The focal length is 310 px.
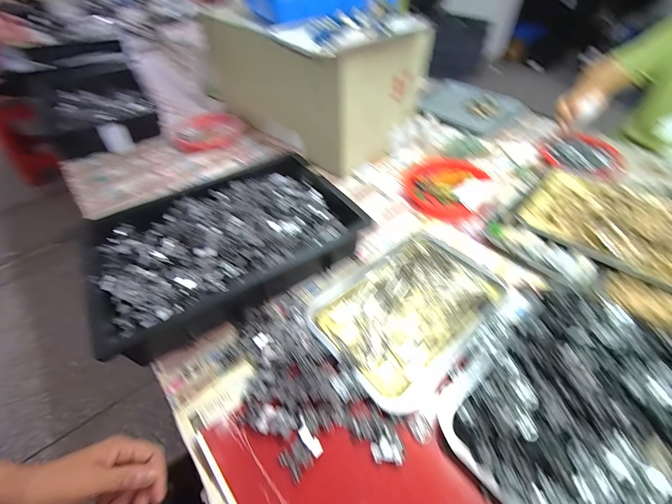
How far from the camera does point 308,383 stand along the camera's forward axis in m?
0.418

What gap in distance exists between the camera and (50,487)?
0.305 meters

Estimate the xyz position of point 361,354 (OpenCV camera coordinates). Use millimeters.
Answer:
(39, 154, 467)

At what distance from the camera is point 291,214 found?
612 mm

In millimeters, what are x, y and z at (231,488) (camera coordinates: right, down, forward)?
(-124, 280, 366)

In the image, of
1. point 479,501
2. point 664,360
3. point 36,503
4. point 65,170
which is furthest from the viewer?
point 65,170

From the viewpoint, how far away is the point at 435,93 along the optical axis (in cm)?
107.9

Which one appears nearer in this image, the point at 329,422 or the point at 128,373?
the point at 329,422

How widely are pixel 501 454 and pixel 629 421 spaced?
17.9 centimetres

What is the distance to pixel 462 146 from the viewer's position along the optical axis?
0.848 meters

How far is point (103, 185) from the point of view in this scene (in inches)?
32.10

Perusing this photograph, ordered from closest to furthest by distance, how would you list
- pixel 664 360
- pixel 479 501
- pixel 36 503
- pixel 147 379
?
pixel 36 503 < pixel 479 501 < pixel 664 360 < pixel 147 379

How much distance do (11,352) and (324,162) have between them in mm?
1497

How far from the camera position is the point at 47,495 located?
0.989 feet

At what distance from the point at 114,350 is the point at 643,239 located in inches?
33.09

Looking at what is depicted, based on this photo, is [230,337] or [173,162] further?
[173,162]

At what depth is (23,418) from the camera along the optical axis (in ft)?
3.680

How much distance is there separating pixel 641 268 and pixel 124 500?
2.683 feet

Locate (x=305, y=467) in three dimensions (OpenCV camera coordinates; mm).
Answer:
(-36, 256, 368)

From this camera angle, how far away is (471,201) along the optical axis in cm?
69.0

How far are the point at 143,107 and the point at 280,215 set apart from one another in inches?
36.08

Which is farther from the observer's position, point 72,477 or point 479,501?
point 479,501

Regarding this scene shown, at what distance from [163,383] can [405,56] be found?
0.798 metres
